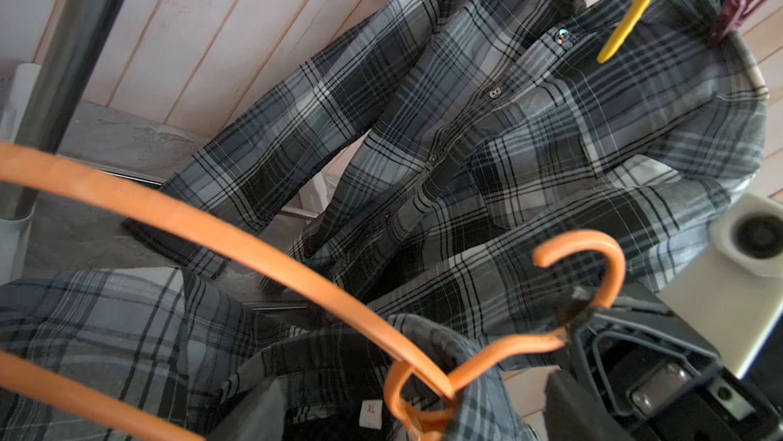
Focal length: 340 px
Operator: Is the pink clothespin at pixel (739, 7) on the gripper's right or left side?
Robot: Right
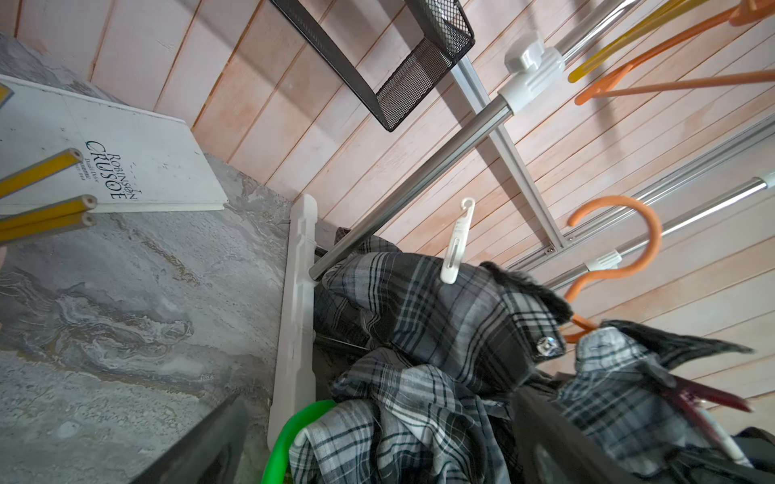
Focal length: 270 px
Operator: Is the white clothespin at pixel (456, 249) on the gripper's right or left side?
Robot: Right
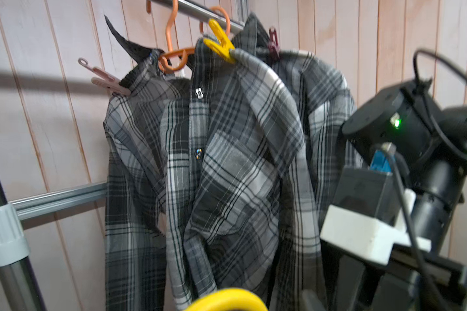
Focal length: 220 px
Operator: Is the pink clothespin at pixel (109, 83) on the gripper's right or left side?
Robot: Left
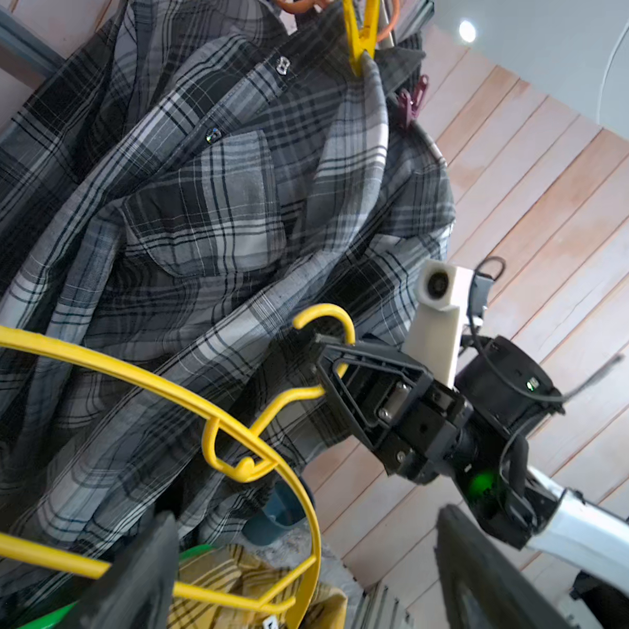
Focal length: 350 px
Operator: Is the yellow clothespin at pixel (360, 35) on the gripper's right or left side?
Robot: Right
